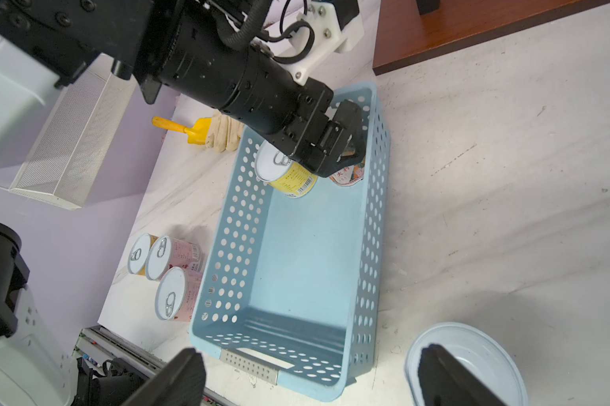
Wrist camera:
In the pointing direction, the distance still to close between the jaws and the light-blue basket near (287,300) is 20.5 centimeters.
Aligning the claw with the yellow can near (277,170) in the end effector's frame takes 4.5 centimeters to the left and 3.1 centimeters down.
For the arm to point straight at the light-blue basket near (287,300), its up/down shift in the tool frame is 17.3 centimeters down.
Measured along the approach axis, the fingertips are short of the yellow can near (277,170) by 28.5 centimeters.
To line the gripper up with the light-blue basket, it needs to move 3.0 centimeters to the left.
